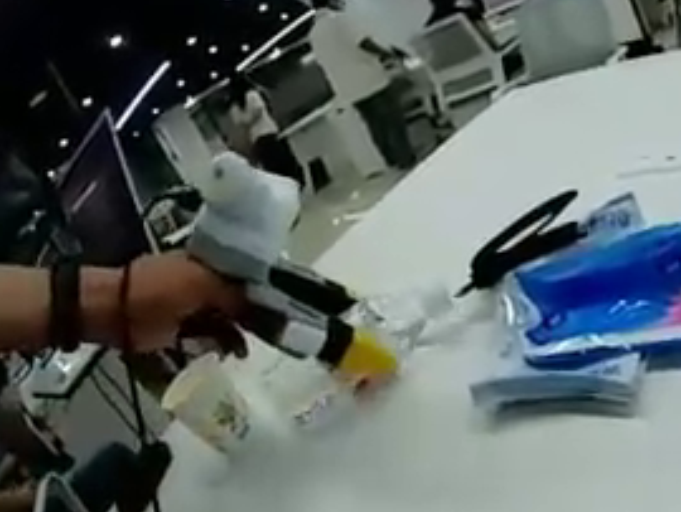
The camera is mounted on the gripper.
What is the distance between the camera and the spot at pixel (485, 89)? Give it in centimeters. 290.6 centimeters
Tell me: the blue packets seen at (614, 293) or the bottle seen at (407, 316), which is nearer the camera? The blue packets
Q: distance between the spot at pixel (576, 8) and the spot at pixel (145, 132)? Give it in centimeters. 500.0 centimeters
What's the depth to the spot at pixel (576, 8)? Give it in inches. 85.7 inches
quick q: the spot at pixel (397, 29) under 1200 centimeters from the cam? Yep
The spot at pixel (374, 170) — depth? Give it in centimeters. 456.0 centimeters
